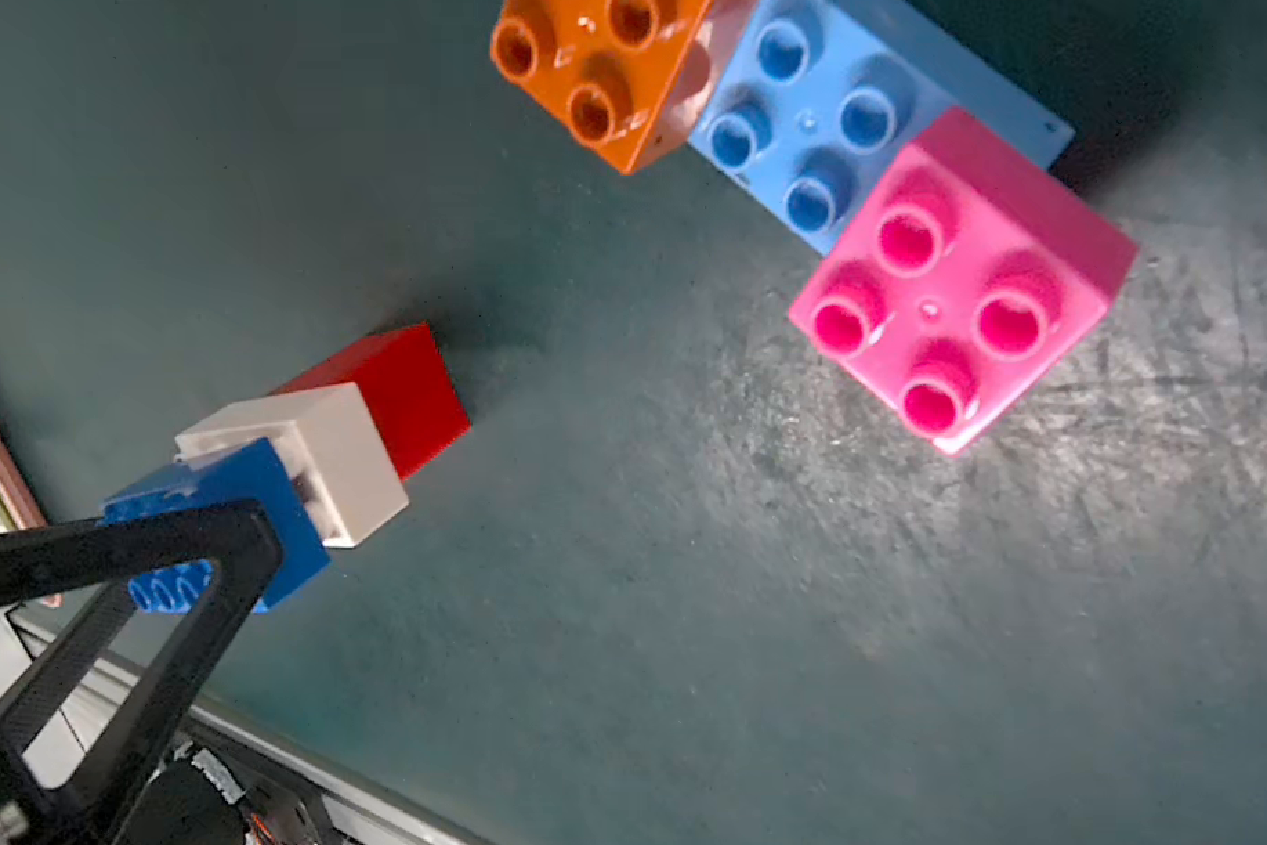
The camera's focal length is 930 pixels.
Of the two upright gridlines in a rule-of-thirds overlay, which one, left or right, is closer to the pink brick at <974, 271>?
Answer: Right.
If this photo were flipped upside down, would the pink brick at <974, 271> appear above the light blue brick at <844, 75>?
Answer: Yes.
